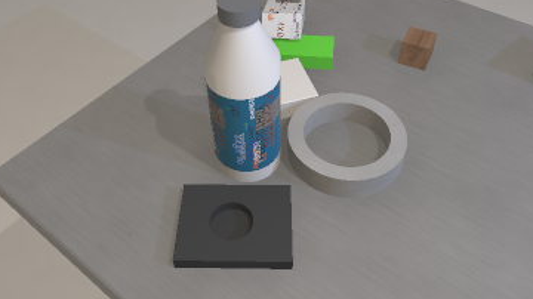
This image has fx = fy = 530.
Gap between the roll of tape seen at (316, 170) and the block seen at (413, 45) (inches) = 3.5
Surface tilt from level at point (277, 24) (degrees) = 72
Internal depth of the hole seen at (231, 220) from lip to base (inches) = 0.4
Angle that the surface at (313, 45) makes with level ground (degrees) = 0
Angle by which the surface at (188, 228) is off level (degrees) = 0
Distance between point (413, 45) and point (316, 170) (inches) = 7.6
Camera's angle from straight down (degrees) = 40
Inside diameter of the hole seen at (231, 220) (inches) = 1.4
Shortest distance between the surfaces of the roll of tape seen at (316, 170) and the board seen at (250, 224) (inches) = 0.6
